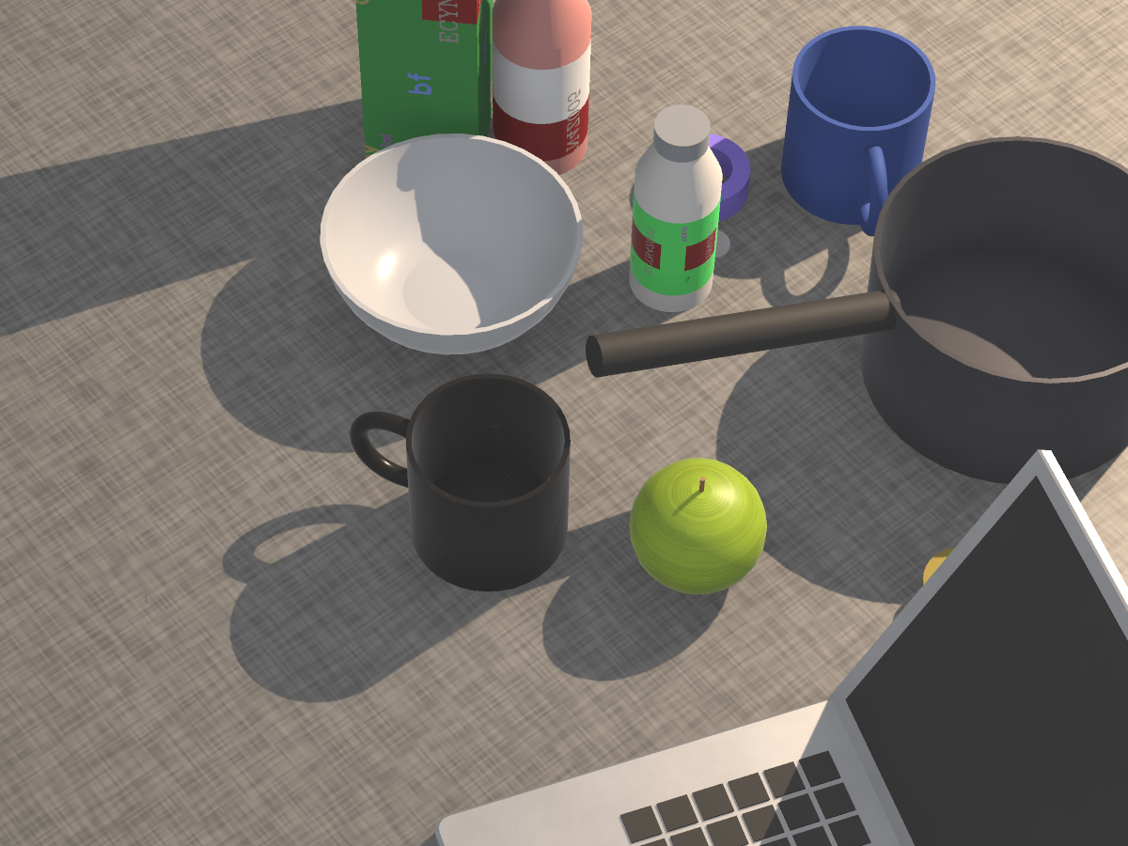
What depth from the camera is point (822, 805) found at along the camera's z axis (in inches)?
53.44

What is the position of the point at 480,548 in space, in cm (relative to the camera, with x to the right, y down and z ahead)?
(-4.3, 6.4, 141.0)

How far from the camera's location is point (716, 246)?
1582mm

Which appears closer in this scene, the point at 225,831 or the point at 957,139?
the point at 225,831

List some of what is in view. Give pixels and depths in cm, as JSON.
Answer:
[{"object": "pot", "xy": [984, 291], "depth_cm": 156.3}, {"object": "bottle", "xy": [675, 212], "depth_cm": 148.6}]

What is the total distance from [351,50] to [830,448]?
404 millimetres

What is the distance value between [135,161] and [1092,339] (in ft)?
1.850

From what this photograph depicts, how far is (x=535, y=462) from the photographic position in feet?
4.836

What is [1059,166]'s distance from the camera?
1520 millimetres

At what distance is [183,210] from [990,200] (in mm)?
463

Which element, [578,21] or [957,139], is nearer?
[578,21]

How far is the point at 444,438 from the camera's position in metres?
1.457

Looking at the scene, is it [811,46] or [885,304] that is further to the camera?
[811,46]

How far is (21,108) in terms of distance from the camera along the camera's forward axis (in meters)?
1.639

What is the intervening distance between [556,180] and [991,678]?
0.410 m

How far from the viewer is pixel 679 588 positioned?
1418 mm

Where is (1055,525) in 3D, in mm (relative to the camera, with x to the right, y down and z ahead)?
(225, 47, 1259)

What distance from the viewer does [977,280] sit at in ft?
5.143
